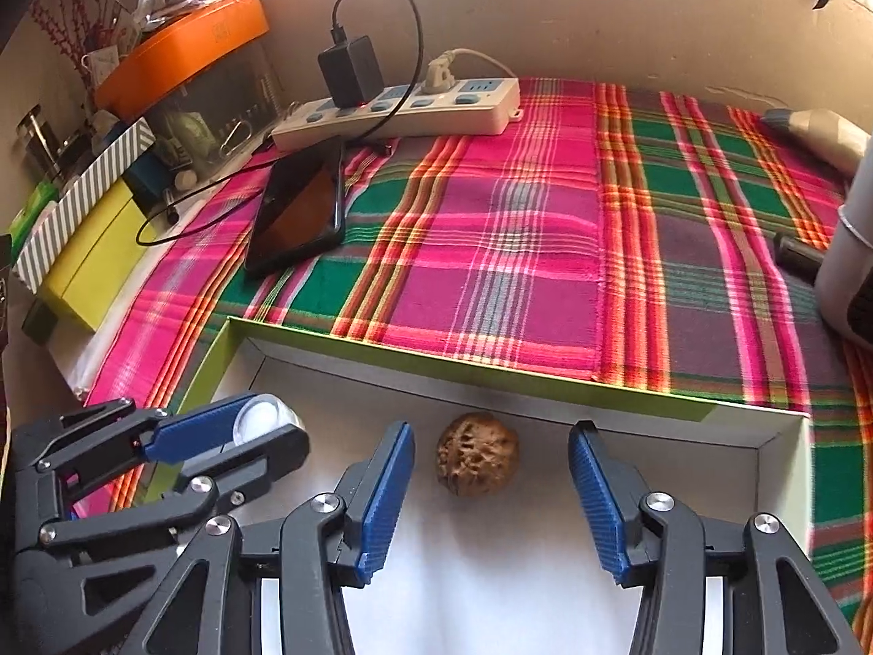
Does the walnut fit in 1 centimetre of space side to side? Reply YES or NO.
NO
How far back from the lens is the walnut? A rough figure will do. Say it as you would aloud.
Eleven centimetres
